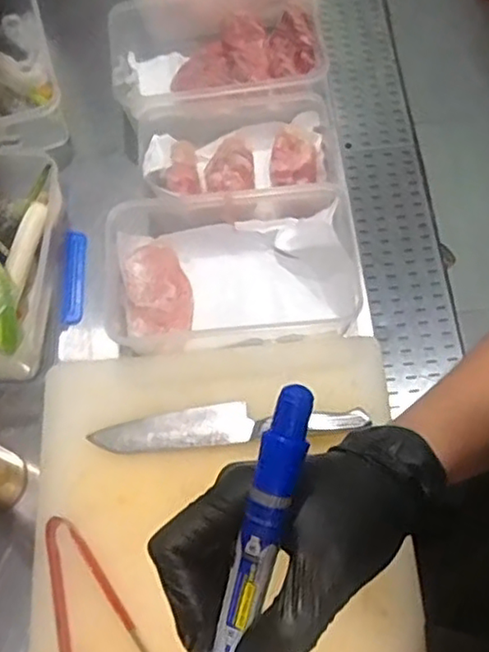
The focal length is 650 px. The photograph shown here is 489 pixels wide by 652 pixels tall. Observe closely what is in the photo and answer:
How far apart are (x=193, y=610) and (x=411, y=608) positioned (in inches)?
14.01

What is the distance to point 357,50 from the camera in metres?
1.90

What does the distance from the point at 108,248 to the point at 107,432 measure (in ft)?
0.65

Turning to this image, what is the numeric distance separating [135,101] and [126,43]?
0.14m

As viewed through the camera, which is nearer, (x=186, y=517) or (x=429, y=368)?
(x=186, y=517)

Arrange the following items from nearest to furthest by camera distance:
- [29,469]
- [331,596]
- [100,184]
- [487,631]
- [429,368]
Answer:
[331,596], [487,631], [29,469], [100,184], [429,368]

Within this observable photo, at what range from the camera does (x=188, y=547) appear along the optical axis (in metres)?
0.28

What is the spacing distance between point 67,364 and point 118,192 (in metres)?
0.22

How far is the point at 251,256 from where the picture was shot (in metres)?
0.73

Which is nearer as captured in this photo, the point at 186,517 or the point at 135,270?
the point at 186,517

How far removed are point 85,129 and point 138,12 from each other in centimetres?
16.1

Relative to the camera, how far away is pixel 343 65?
1.87 m

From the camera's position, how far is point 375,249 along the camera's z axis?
1.64 m

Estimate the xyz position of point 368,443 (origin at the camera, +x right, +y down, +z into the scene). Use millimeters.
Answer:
(63, 59, 327)

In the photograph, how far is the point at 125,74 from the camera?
0.83 meters

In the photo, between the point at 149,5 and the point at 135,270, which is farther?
the point at 149,5

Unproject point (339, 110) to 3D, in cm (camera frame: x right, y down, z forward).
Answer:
(26.2, -59.1, 178.8)

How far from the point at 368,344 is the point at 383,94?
133.7 centimetres

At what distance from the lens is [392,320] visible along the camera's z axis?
156.6 cm

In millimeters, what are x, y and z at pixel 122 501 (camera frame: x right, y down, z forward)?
(-113, 164, 617)

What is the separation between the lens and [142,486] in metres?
0.62

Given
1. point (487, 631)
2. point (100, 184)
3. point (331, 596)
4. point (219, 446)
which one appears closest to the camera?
point (331, 596)

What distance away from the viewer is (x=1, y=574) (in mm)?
643
